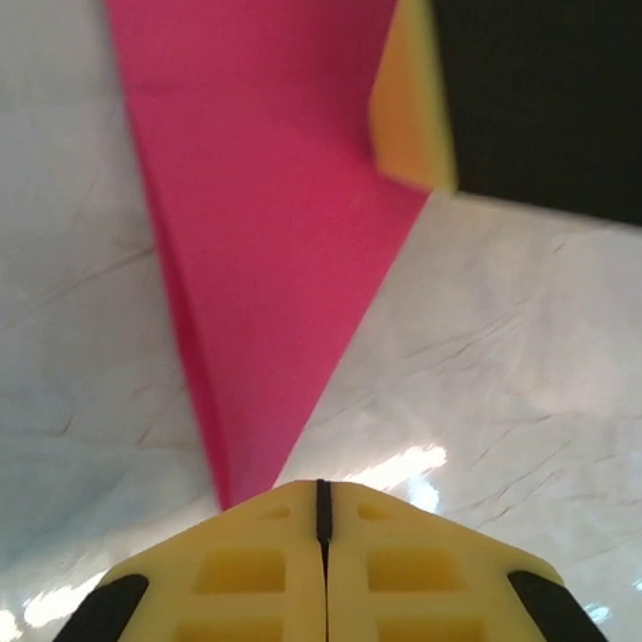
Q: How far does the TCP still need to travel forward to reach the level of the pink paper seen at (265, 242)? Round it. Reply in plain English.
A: The forward offset of the pink paper seen at (265, 242) from the gripper's fingertips along the tool axis is 2 in.
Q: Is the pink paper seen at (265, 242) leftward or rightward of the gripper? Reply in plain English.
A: In the photo, the pink paper seen at (265, 242) is found to the left of the gripper.
